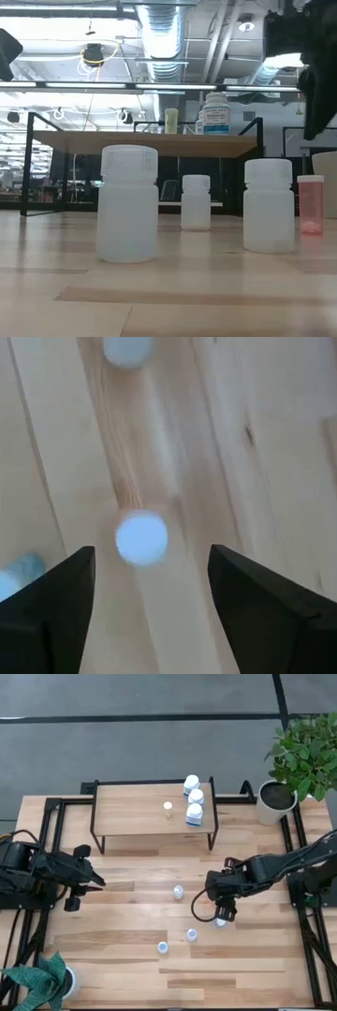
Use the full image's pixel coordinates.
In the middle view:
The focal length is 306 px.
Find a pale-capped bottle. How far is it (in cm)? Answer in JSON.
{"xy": [141, 538], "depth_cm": 15.5}
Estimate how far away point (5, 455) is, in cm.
21.3
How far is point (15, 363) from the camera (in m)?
0.21
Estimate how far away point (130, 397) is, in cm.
21.4
